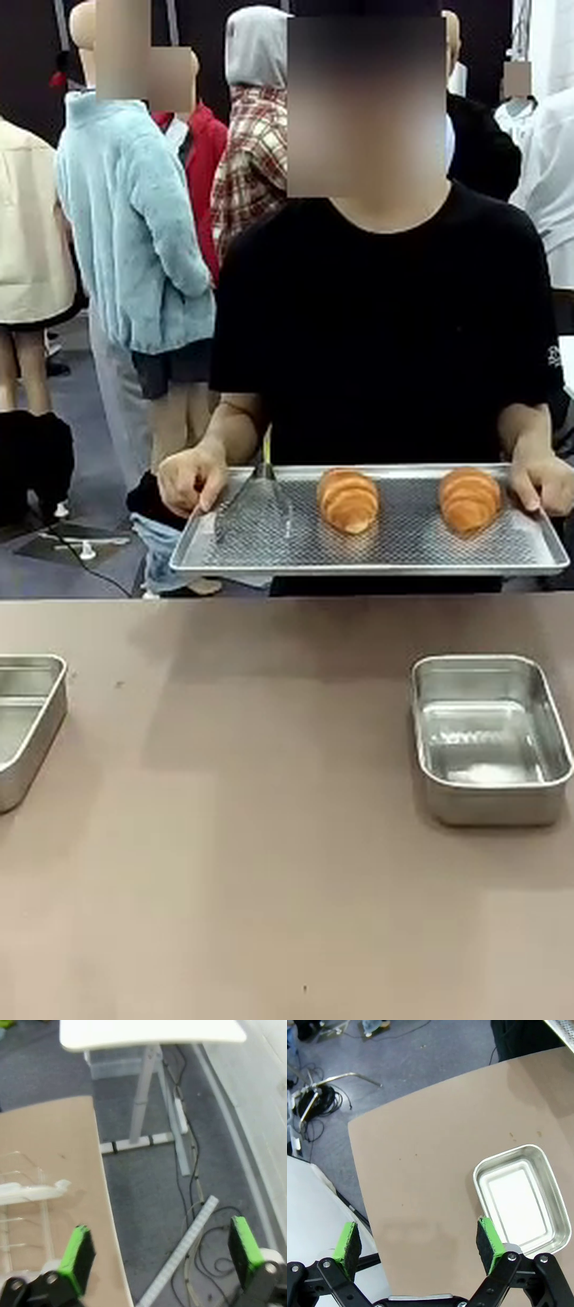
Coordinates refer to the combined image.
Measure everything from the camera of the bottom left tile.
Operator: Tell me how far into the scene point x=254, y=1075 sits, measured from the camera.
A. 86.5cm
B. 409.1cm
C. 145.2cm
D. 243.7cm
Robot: C
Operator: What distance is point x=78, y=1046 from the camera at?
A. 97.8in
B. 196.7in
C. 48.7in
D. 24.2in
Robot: D
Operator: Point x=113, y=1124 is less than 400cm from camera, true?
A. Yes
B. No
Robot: A
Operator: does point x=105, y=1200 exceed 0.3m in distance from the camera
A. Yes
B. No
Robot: A
